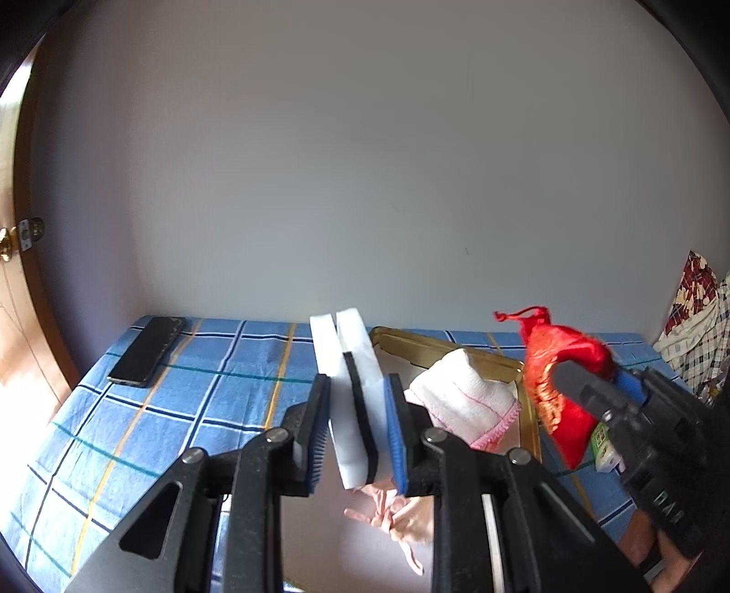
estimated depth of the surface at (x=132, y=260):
343 mm
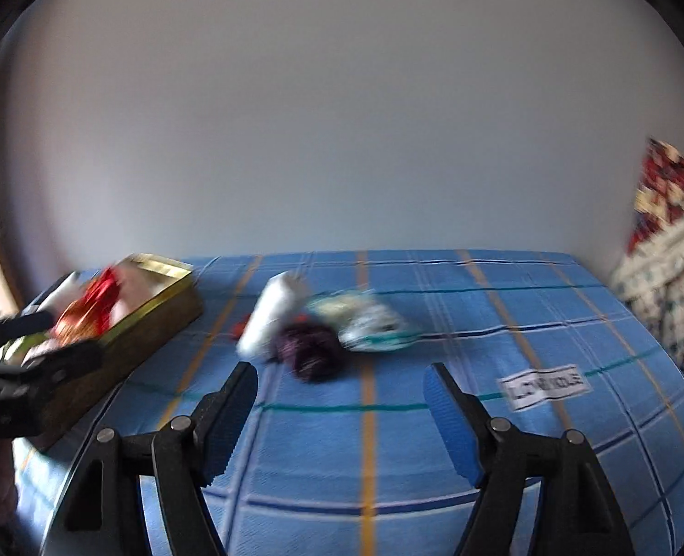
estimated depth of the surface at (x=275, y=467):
150 mm
